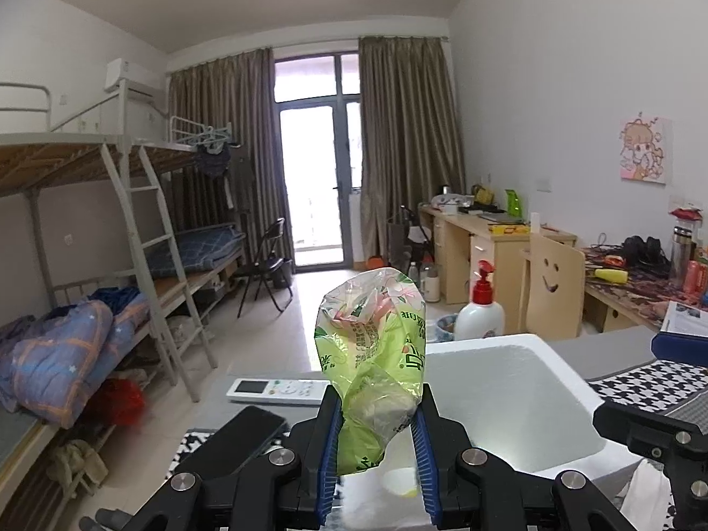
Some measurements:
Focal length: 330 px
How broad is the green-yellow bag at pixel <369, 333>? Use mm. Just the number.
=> 35
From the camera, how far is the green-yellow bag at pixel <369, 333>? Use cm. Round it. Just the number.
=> 13
